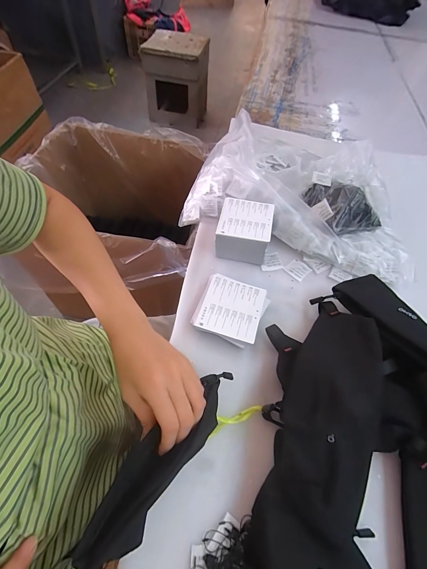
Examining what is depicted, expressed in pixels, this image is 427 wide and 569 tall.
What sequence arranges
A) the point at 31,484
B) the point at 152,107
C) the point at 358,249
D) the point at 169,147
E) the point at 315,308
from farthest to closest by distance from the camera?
the point at 152,107 > the point at 169,147 > the point at 358,249 > the point at 315,308 > the point at 31,484

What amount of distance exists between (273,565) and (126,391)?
0.219m

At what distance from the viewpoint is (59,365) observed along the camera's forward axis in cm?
33.5

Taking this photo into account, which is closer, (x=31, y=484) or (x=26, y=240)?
(x=31, y=484)

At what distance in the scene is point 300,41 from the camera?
1.253 m

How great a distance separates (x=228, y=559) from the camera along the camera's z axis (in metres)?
0.287

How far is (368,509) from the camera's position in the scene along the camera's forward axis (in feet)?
1.062

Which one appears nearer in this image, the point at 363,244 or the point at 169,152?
the point at 363,244

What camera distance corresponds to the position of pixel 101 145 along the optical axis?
1.095 metres

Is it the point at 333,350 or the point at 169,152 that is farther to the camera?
the point at 169,152

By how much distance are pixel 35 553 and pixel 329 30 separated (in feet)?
6.664

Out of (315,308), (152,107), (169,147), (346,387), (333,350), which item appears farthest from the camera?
(152,107)

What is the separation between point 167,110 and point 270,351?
2.372 m

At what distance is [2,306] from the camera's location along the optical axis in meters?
0.272

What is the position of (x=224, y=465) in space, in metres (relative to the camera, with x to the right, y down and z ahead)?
(0.014, 0.218, 0.341)

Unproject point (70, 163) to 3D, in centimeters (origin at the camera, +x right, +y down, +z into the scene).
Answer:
(-60.5, -51.4, 120.3)

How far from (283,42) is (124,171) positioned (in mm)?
969

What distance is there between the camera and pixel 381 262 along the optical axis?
1.690 feet

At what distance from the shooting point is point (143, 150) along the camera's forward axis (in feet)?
3.578

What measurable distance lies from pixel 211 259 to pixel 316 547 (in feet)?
1.326

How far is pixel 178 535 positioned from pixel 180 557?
0.017m

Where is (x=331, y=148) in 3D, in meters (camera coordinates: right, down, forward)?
(0.318, -0.367, 0.764)

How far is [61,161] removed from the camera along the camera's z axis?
103.2 centimetres
